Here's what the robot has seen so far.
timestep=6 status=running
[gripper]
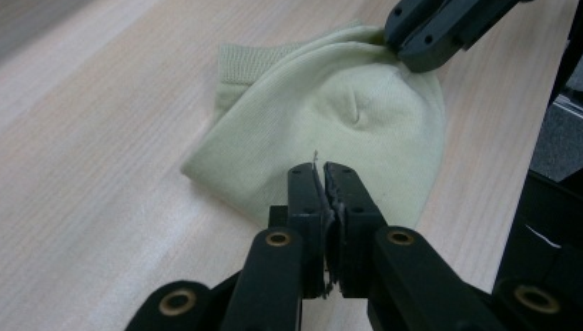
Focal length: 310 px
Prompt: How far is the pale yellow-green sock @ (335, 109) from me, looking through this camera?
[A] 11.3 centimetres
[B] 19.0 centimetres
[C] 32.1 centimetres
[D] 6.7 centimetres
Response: A

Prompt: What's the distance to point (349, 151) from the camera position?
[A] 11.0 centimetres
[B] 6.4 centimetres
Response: A

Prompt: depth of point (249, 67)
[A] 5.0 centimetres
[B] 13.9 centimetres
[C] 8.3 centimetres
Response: B

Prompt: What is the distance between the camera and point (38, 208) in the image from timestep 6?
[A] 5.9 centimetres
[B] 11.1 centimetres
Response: B

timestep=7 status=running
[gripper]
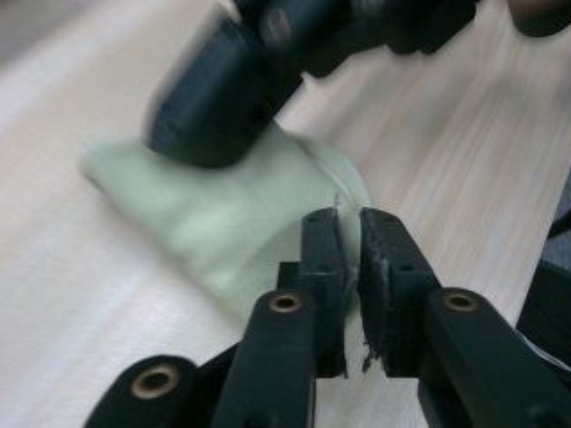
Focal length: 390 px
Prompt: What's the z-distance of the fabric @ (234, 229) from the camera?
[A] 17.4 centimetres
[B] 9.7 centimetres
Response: B

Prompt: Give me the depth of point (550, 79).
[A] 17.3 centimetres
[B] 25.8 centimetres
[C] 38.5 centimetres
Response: A

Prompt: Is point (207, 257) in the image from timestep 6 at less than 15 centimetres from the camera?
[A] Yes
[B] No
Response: A

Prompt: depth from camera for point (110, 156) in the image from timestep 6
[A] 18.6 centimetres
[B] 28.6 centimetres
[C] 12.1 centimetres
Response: C

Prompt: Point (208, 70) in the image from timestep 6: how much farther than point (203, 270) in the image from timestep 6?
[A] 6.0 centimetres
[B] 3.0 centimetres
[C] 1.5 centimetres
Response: B

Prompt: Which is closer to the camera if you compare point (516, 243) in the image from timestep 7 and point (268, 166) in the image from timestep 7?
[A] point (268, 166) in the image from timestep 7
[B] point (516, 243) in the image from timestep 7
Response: A

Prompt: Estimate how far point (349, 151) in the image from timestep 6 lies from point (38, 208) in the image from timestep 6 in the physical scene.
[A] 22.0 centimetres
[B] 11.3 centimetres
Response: B

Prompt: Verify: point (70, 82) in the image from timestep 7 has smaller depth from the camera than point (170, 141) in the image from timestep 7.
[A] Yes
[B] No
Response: B

